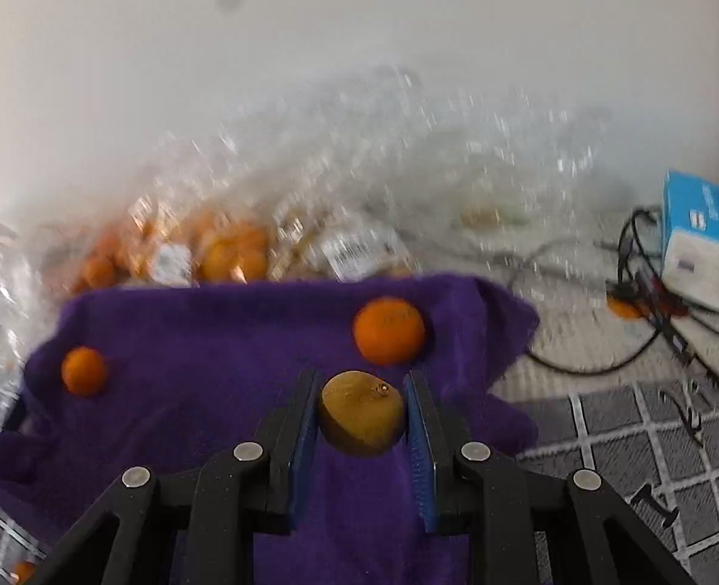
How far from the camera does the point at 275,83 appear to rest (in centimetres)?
30.1

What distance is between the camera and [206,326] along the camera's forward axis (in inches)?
10.20

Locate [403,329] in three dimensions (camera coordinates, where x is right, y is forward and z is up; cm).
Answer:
(2.5, 20.7, -2.1)

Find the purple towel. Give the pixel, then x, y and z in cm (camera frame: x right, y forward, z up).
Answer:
(209,395), at (-9.6, 21.9, -6.6)

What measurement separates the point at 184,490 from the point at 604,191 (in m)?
0.419

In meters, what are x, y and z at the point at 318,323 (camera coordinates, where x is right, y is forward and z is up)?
(-0.027, 0.243, -0.020)

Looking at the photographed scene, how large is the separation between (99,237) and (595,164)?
1.756ft

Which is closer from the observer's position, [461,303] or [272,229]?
[461,303]

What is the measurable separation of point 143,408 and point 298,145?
0.797ft

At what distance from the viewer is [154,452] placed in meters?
0.189

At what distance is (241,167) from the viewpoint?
0.313m

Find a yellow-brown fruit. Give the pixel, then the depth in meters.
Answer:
(362, 411), 0.094 meters

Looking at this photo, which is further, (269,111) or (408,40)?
(269,111)

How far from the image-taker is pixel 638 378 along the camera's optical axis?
0.176m

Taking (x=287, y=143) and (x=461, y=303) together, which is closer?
(x=461, y=303)

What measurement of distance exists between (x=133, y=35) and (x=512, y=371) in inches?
18.18

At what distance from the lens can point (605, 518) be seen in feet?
0.171

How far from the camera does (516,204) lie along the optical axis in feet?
0.892

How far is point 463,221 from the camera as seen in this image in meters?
0.279
